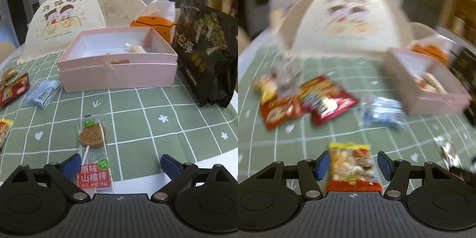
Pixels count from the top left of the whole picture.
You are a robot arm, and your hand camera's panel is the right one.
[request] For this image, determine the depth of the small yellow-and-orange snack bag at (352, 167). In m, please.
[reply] 0.173
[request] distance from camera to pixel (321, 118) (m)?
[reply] 0.217
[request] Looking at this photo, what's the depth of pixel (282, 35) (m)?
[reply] 0.496
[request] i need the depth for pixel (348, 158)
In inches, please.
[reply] 7.2
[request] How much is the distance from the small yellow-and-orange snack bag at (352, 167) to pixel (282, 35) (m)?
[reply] 0.668
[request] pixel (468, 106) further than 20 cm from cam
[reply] Yes
